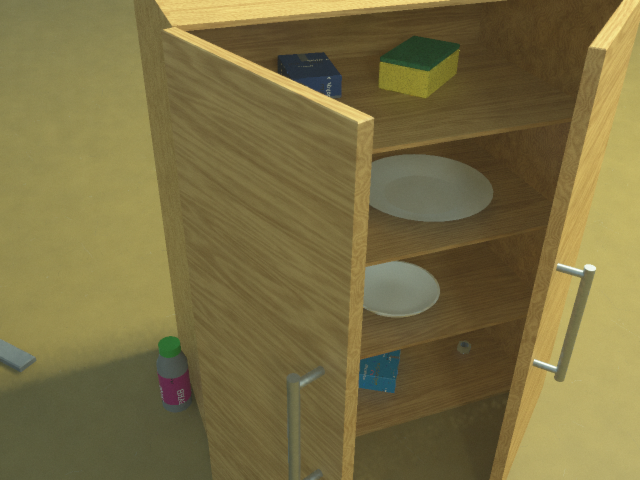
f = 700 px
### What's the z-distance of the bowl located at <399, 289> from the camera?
99.7 cm

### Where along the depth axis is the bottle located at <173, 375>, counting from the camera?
96.3 cm

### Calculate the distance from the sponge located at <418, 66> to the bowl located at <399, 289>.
32.7 cm

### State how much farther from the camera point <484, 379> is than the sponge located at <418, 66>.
23.6 cm

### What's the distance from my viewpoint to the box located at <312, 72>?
83.0 cm

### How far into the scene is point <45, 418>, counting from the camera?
99.1 cm

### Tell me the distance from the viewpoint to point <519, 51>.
93.2 cm

